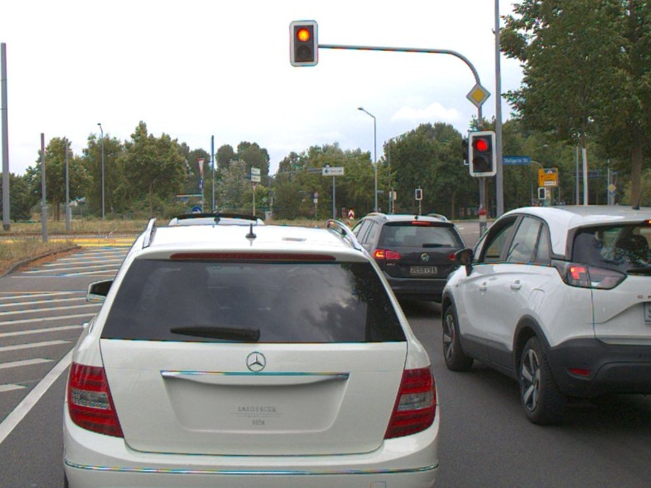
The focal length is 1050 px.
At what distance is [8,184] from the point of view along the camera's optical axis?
1929 inches

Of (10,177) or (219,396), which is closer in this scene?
(219,396)

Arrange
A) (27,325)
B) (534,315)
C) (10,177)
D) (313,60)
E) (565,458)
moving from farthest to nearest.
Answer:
(10,177) > (313,60) > (27,325) > (534,315) > (565,458)

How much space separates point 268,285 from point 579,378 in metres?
3.80

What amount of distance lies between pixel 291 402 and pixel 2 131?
47.5 m

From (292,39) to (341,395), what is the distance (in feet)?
66.7

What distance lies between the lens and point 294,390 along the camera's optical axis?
14.3 ft

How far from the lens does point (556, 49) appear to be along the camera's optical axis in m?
17.3

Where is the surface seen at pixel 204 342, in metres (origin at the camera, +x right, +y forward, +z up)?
(-0.49, 4.27, -0.38)

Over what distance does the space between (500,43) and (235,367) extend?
27768 millimetres

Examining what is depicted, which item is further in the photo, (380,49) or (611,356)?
(380,49)

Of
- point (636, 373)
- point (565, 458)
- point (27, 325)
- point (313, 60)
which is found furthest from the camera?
point (313, 60)

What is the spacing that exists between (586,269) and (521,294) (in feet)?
2.52

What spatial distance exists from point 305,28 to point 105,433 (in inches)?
808

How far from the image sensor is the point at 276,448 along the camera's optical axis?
4272 millimetres

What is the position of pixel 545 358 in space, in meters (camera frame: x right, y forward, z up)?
(1.63, 7.98, -0.80)

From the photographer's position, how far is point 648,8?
32.0 meters

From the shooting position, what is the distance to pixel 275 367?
4.22 meters

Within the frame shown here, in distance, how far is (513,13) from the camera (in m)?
34.8

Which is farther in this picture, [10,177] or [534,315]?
[10,177]

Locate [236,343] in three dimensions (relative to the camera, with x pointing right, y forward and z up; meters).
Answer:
(-0.36, 4.27, -0.38)

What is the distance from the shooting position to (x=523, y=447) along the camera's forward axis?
7141 millimetres

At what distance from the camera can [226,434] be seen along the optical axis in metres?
4.20
